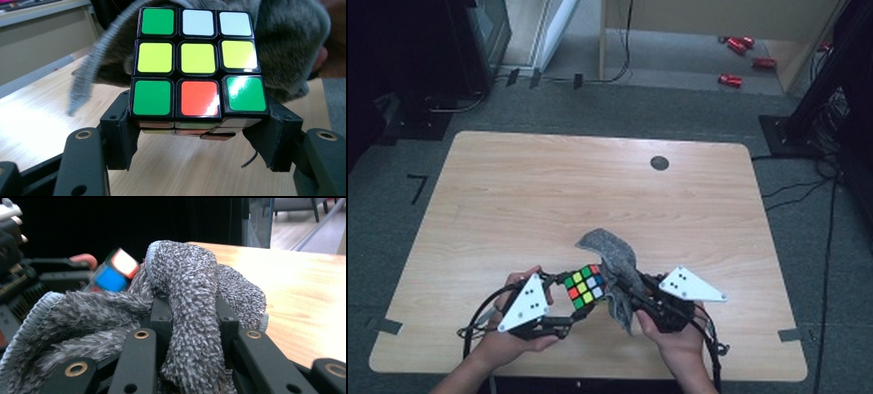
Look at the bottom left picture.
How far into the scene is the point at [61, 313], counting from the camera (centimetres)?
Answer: 8.8
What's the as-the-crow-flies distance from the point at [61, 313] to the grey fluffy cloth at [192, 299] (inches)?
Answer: 2.6
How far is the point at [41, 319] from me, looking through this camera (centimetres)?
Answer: 8.4
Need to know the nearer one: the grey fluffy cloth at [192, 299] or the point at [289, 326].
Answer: grey fluffy cloth at [192, 299]
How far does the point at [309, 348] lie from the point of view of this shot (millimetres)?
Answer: 219
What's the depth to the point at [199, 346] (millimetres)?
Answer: 68
